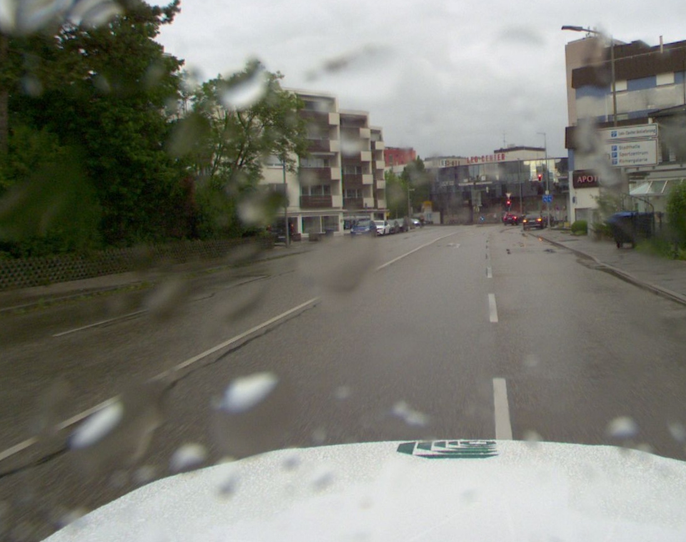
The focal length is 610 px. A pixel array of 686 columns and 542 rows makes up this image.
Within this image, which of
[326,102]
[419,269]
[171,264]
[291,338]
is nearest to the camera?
[291,338]

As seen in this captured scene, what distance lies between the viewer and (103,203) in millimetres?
21018

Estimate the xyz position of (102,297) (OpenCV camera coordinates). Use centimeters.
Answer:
(-592, 58, 1670)

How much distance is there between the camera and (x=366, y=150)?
7381 centimetres

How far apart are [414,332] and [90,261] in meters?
14.8

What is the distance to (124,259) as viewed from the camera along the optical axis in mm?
21454

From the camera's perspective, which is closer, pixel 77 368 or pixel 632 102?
pixel 77 368

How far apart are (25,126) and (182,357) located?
1537 centimetres

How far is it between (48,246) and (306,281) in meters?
7.52

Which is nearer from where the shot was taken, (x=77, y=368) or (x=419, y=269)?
(x=77, y=368)

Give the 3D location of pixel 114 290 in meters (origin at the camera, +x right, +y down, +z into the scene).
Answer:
(-5.89, 0.42, 17.49)

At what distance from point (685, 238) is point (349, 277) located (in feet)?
33.8

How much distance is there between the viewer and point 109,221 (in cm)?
2500

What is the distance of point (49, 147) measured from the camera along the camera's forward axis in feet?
58.2

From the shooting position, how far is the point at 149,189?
22568mm

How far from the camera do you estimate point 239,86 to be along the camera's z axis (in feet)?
92.5

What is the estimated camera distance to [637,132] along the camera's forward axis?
2083 cm

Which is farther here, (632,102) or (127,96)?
(632,102)

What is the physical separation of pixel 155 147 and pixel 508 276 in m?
14.9

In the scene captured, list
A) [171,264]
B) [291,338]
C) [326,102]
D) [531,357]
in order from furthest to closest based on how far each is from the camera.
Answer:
[326,102], [171,264], [291,338], [531,357]

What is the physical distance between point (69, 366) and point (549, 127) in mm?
19626

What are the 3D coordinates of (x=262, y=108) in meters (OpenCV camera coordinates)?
(-3.42, -7.21, 27.38)

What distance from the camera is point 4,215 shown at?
54.9ft
